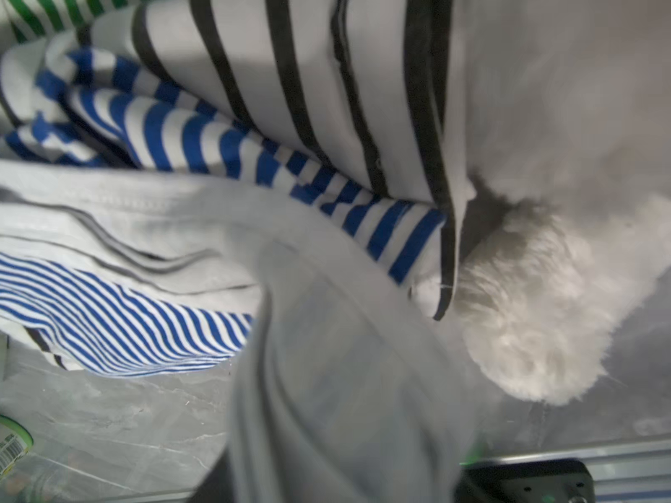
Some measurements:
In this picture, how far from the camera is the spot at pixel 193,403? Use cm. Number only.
27.8
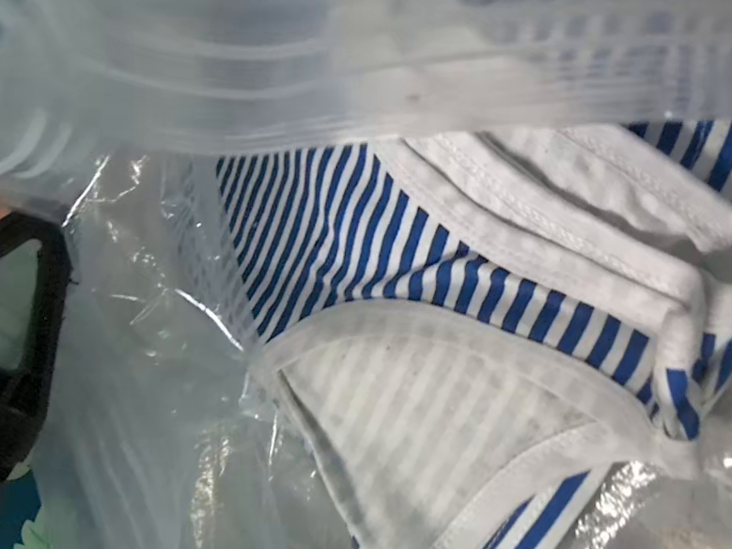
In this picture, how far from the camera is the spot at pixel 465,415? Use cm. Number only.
19.8
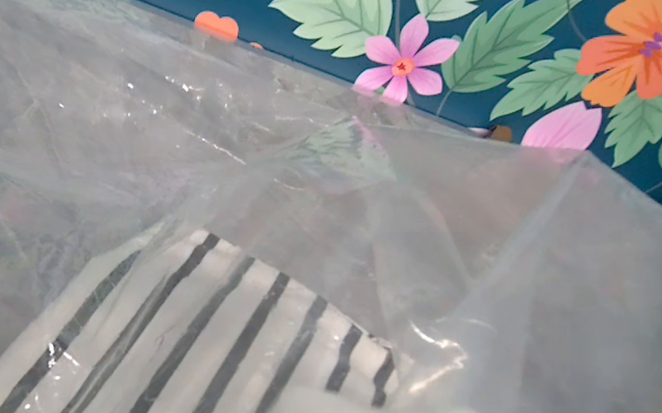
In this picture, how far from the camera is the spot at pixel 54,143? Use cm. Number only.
26.7
